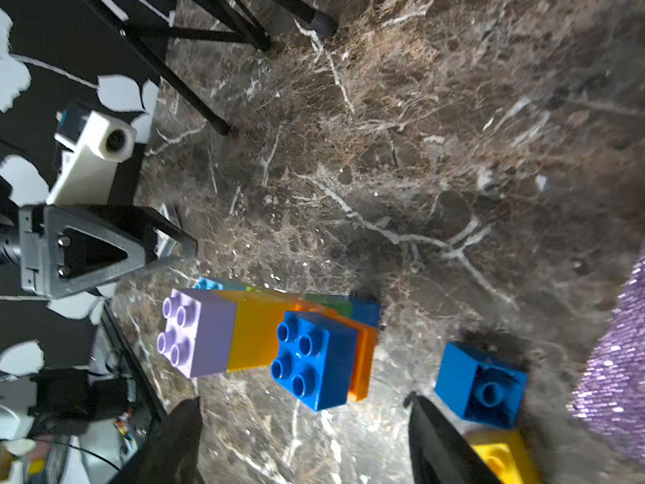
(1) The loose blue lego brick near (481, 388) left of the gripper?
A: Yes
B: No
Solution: B
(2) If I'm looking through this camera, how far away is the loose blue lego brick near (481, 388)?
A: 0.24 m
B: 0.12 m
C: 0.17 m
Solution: C
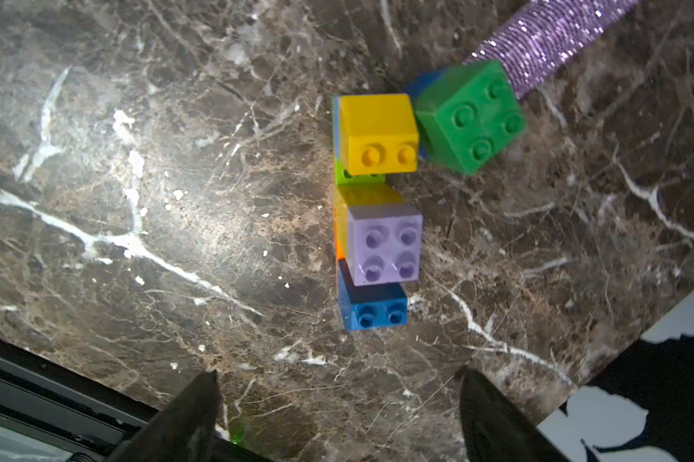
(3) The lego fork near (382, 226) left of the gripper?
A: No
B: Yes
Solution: A
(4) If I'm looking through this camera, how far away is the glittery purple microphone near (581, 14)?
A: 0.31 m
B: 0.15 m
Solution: B
